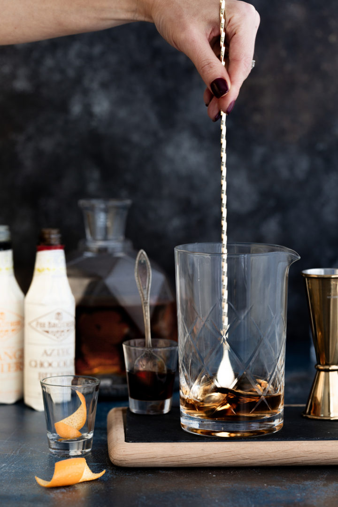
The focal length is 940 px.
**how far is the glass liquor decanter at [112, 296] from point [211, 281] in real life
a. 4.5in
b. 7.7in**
b

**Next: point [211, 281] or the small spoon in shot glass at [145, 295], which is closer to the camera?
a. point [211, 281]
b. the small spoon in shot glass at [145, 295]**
a

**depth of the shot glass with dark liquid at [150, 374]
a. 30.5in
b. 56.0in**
a

